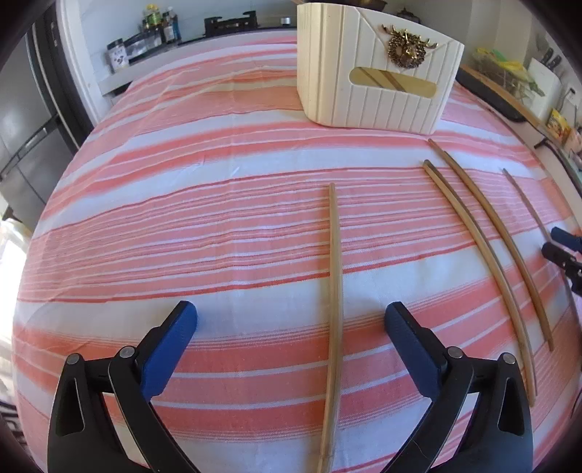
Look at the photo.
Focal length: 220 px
The image puts the spot at pixel 446,265 at a depth of 12.1 centimeters.
The spot at pixel 434,158 and the spot at pixel 454,109 differ in depth, and the closer of them is the spot at pixel 434,158.
Relative to the camera, the spot at pixel 363,325 sits at a depth of 10.5 centimeters.
Measured from the camera, the closer of the spot at pixel 288,415 and the spot at pixel 160,270 is the spot at pixel 288,415.
The camera is separated from the spot at pixel 448,320 by 10.2 centimeters.
Taking depth into account, the spot at pixel 454,109 and the spot at pixel 363,325 are 39.5 centimeters apart.
